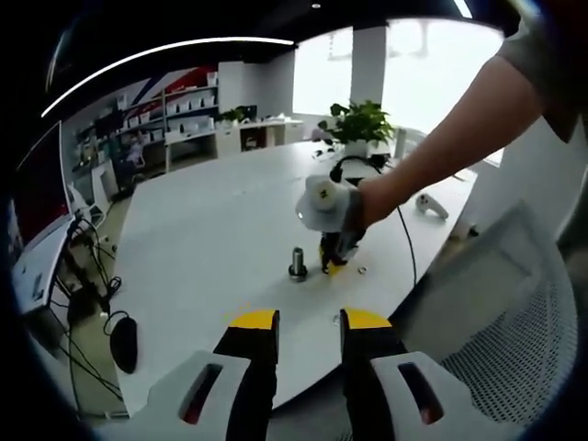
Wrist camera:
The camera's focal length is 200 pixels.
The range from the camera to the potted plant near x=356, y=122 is 937 millimeters.
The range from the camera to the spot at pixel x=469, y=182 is 1008 millimeters.
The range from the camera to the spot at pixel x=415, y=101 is 1933 millimeters.
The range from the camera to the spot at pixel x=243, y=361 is 57 millimeters.
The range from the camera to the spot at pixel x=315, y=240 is 469 millimeters.
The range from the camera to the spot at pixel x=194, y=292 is 321 millimeters.
